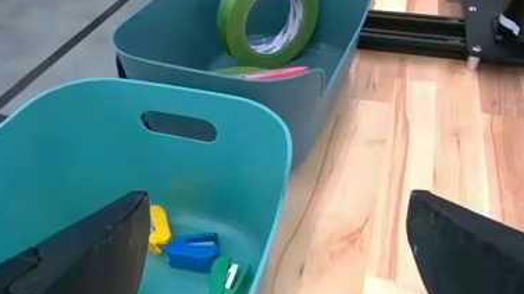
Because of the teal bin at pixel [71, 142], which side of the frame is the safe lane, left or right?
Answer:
right
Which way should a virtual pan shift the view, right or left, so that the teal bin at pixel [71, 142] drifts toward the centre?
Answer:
left
